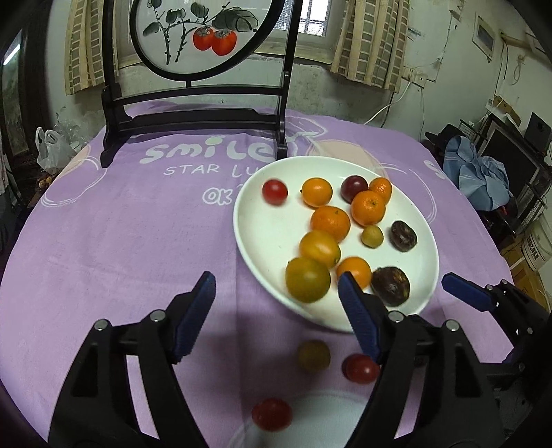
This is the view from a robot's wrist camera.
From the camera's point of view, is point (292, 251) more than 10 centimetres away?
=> Yes.
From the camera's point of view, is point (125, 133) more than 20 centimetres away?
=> Yes.
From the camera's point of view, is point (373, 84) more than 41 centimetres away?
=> Yes.
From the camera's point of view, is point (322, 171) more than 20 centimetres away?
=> Yes.
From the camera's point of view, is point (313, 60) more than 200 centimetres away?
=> No.
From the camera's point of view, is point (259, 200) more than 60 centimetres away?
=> No.
